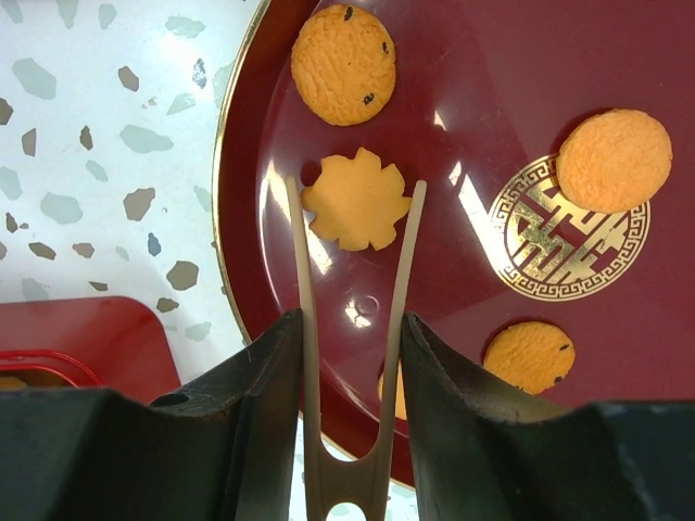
distance camera to the surface at column 485, row 372 (inches) = 4
the surface at column 628, row 78 observed depth (inches) = 7
the surface at column 119, row 329 camera distance (inches) = 8
which farther the surface at column 664, row 334 vs the surface at column 177, row 49 = surface at column 664, row 334
line length the surface at column 628, row 78 to the surface at column 664, row 334 (inches) = 5
depth reading for the surface at column 544, row 200 (inches) = 7
